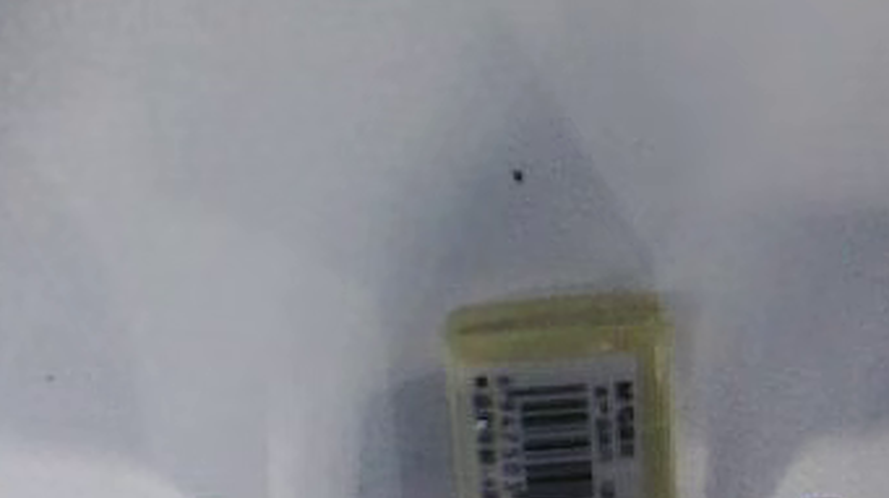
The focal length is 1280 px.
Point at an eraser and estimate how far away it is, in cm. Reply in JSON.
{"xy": [561, 454], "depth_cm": 12.6}
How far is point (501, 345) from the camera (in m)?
0.124
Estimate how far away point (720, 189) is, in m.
0.132
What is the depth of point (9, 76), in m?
0.130
